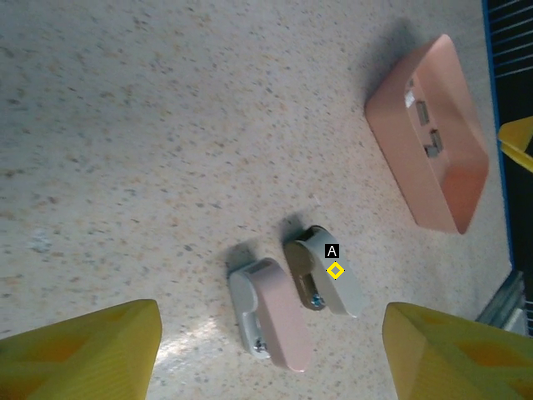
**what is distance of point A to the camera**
21.9 cm.

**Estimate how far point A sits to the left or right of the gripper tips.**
4.3 cm right.

